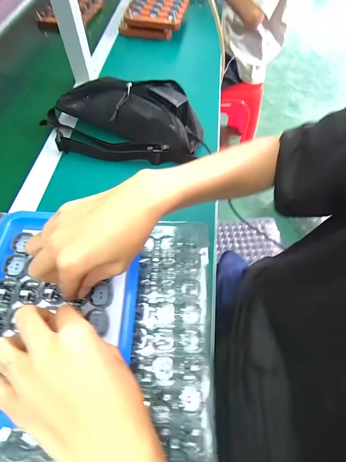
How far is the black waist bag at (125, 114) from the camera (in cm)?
45.7
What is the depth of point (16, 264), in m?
0.28
